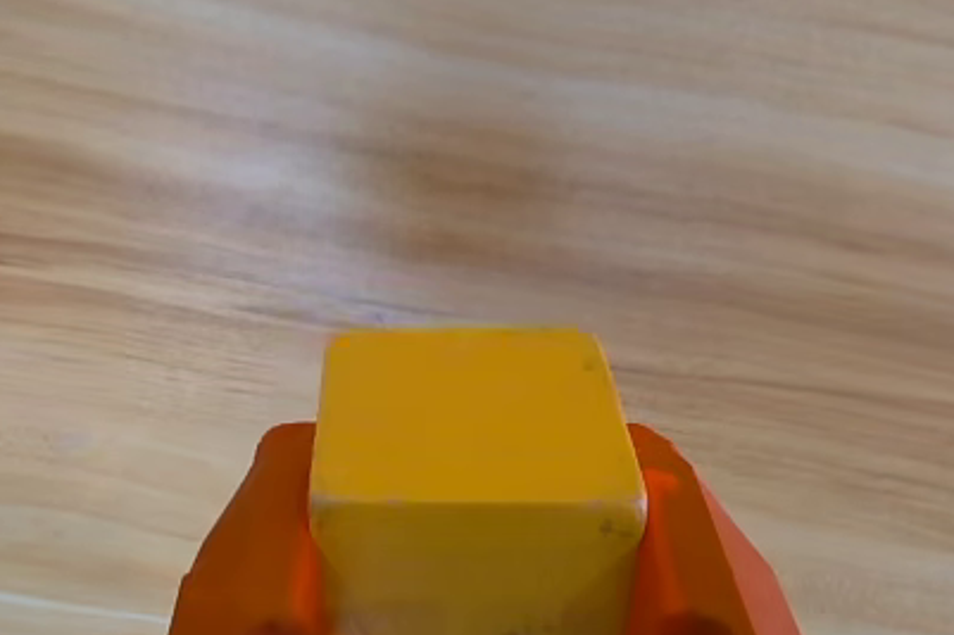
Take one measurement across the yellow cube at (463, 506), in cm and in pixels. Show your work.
True size ≈ 4.3 cm
Edge pixels: (310, 510), (647, 503)
Apparent size = √((647 - 310)² + (510 - 503)²) = 337 px
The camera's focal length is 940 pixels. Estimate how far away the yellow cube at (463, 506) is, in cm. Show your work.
Depth = focal length × true size / apparent size = 940 × 4.3 / 337 = 12.0 cm
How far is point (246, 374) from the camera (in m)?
0.227
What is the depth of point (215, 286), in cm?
21.8
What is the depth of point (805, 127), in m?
0.202
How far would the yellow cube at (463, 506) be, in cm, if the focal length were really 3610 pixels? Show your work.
Depth = focal length × true size / apparent size = 3610 × 4.3 / 337 = 46.1 cm
